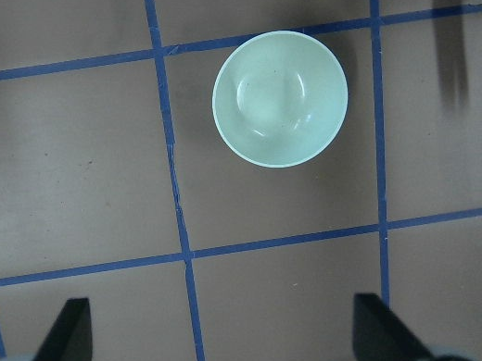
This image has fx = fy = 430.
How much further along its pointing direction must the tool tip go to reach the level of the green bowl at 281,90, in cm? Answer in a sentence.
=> Counting only the direction the gripper points, the green bowl at 281,90 is ahead of the jaw tips by 33.2 cm.
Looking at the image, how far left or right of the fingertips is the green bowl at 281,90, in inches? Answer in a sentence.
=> The lateral offset of the green bowl at 281,90 from the gripper fingertips is 3.6 in to the right.
